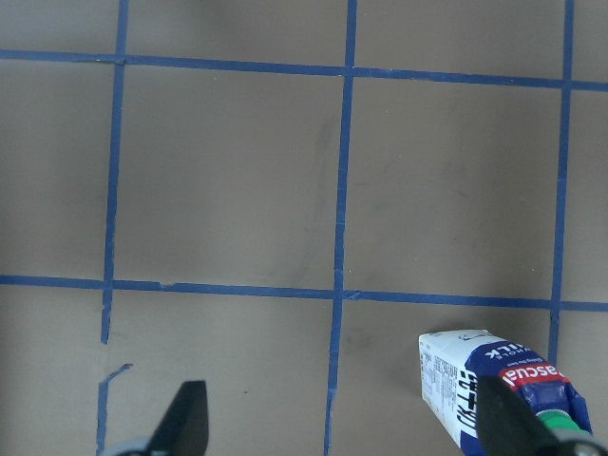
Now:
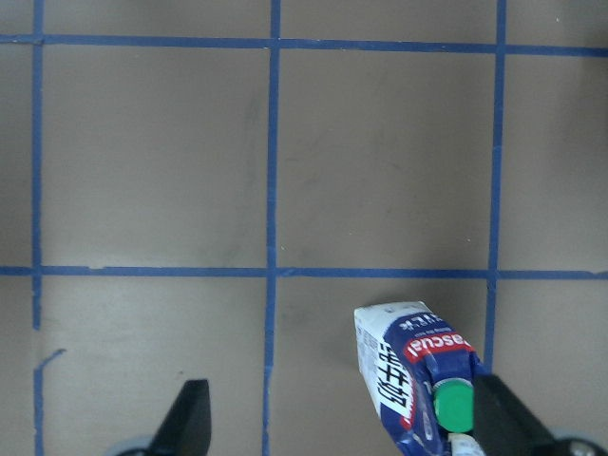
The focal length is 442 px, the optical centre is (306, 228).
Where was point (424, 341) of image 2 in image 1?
[519, 371]
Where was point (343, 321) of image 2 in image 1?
[407, 347]
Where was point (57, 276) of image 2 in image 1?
[127, 291]
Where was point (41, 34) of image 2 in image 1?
[123, 55]
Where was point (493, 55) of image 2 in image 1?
[559, 90]
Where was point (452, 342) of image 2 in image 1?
[547, 373]
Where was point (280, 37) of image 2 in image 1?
[354, 66]
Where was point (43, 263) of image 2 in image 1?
[114, 277]
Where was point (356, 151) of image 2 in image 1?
[425, 178]
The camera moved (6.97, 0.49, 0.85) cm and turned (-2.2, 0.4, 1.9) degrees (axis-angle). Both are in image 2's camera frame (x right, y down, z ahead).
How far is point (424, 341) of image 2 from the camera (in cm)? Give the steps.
Match in image 1: (519, 371)
Lens distortion: small
With the camera's turn undone = (519, 371) rotated by (2.2, -0.4, -1.9) degrees = (517, 345)
Parallax in x = 517 - 424 = 93 px
Pixels from centre = 517 - 306 = 211 px
Depth = (focal length · move right - pixels from centre · move ahead) / parallax = (442 · 6.97 - 211 · 0.85) / 93 = (3080.74 - 179.35) / 93 = 2901.39 / 93 = 31.2 cm
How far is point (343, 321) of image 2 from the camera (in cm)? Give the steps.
Match in image 1: (407, 347)
Lens distortion: small
With the camera's turn undone = (407, 347) rotated by (2.2, -0.4, -1.9) degrees = (406, 325)
Parallax in x = 406 - 343 = 63 px
Pixels from centre = 406 - 306 = 100 px
Depth = (focal length · move right - pixels from centre · move ahead) / parallax = (442 · 6.97 - 100 · 0.85) / 63 = (3080.74 - 85) / 63 = 2995.74 / 63 = 47.6 cm
